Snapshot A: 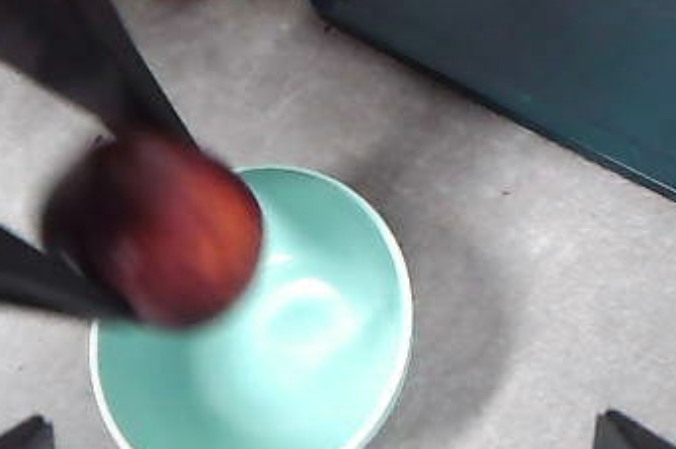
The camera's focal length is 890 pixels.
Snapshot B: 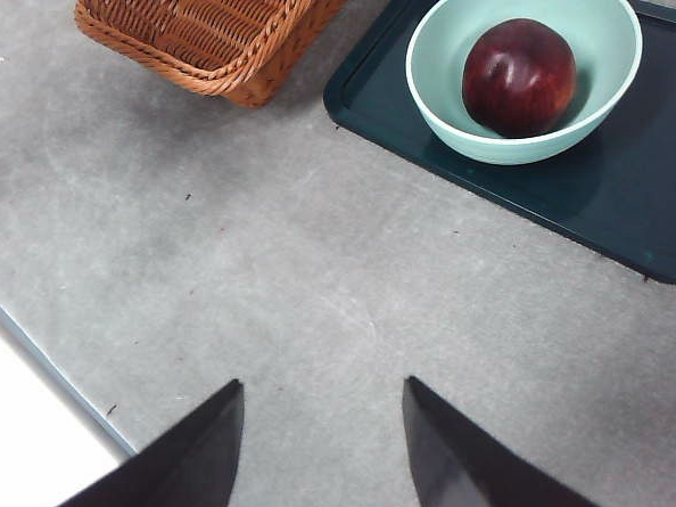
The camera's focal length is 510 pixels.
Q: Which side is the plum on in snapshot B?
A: Right
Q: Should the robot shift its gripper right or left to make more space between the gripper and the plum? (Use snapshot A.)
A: Right
